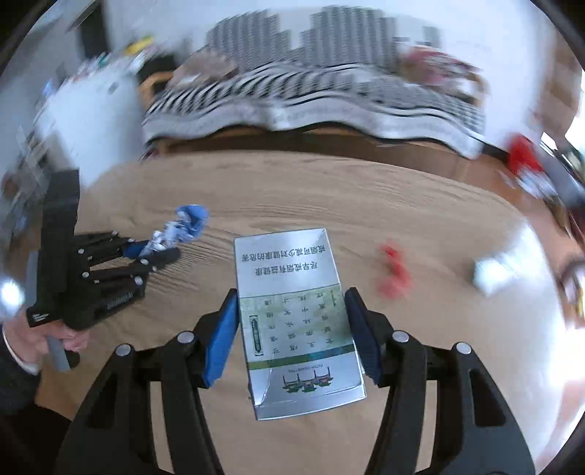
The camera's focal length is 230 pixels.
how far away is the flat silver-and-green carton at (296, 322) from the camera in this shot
Roughly 103 millimeters.
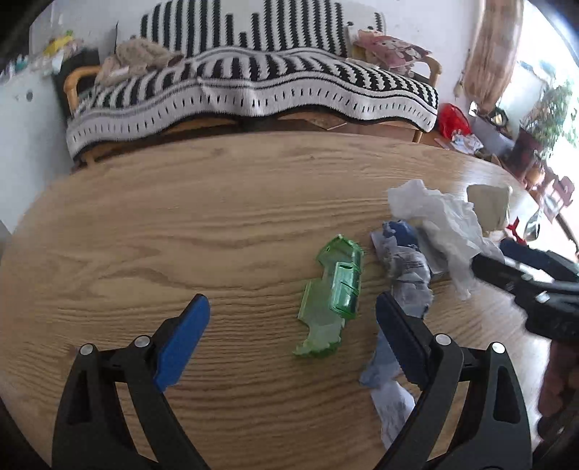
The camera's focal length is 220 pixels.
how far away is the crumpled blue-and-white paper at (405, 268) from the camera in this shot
Roughly 135 millimeters.
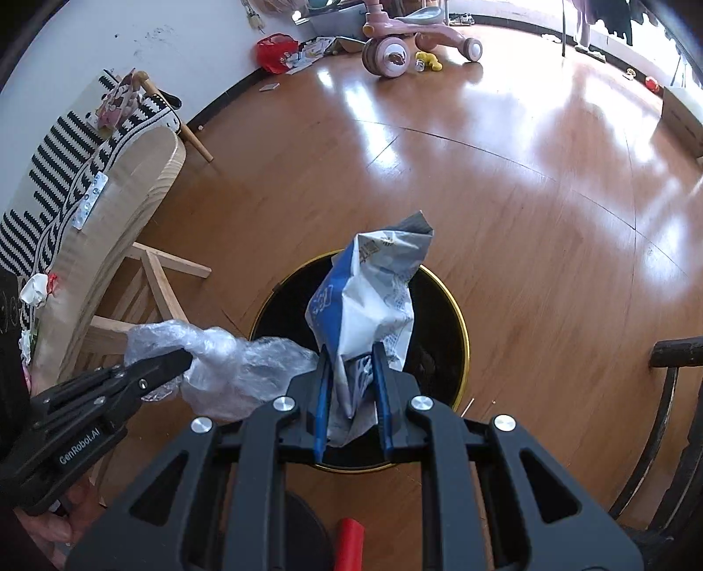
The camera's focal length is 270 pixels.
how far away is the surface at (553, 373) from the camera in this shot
Roughly 403 millimeters.
